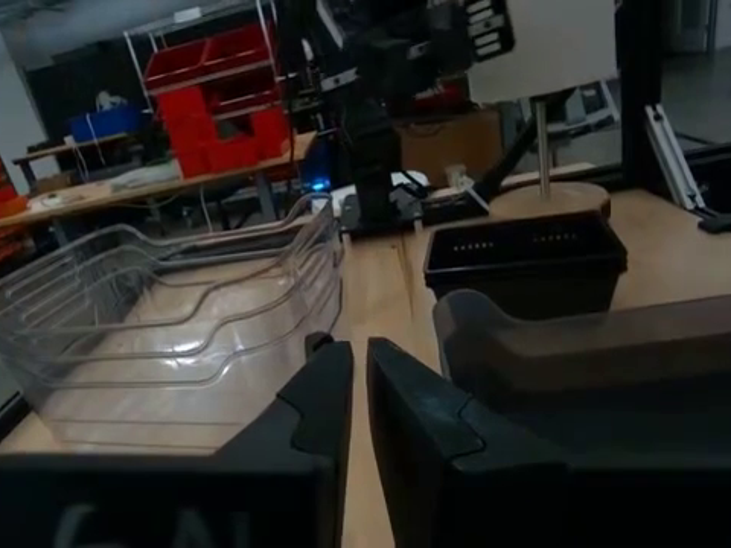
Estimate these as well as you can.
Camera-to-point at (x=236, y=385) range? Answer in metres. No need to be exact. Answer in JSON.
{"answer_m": 0.35}
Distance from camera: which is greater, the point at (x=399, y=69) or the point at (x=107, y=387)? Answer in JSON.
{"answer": "point at (x=399, y=69)"}
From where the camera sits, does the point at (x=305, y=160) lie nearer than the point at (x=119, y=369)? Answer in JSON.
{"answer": false}
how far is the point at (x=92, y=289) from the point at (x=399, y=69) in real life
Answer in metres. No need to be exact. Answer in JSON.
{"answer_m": 0.35}
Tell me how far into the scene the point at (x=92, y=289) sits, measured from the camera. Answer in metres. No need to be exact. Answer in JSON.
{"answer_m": 0.45}
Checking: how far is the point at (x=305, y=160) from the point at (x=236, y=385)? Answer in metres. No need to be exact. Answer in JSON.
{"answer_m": 2.21}
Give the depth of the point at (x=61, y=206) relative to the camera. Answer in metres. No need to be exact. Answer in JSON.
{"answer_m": 2.54}
